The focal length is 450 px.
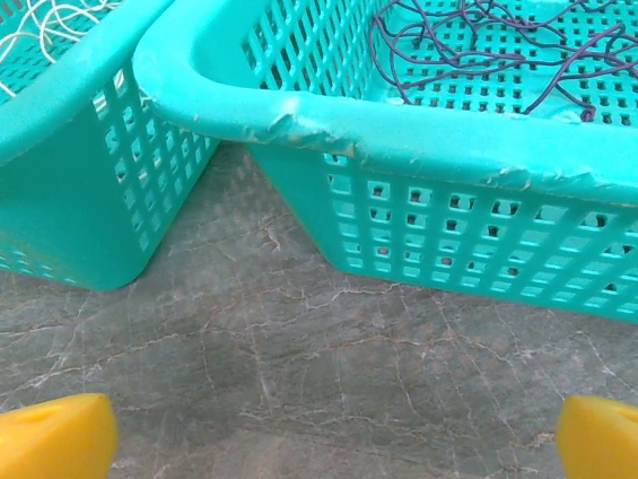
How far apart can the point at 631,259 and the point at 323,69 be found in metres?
0.136

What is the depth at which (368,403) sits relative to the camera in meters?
0.154

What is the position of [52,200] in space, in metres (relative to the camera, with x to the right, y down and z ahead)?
(-0.074, -0.011, 0.125)

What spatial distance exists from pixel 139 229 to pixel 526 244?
13.7cm

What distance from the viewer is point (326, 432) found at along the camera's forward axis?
14.9cm

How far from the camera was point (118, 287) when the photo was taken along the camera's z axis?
0.190m

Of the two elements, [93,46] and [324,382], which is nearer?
[93,46]

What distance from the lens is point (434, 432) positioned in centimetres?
14.6

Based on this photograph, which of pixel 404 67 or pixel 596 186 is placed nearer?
pixel 596 186

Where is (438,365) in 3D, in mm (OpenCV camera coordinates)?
(44, 46, 160)

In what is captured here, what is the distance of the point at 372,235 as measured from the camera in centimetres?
14.4

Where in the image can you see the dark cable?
(505, 57)

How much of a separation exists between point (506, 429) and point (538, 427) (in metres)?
0.011

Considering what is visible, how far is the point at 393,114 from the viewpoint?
0.082 meters

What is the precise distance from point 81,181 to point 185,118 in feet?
0.176

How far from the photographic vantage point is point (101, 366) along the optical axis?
0.170 m

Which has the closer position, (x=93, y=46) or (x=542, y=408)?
(x=93, y=46)

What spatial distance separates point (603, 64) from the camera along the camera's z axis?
0.258 m
